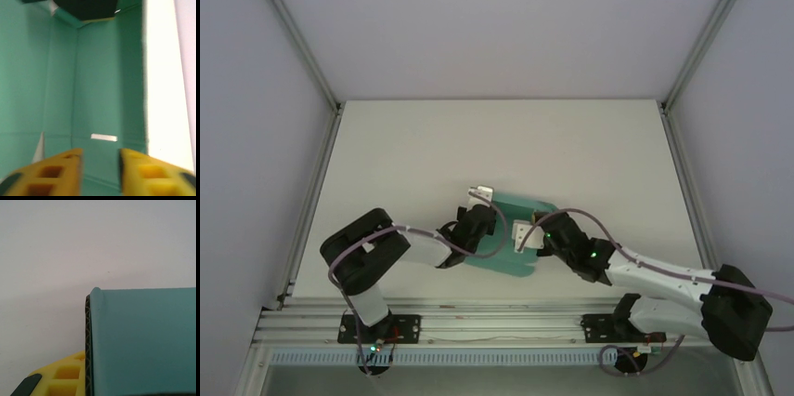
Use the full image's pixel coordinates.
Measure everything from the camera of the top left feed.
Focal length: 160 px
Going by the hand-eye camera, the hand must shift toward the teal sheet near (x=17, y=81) up.
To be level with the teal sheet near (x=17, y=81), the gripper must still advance 8 centimetres.
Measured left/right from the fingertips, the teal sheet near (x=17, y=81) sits 8 centimetres to the left.
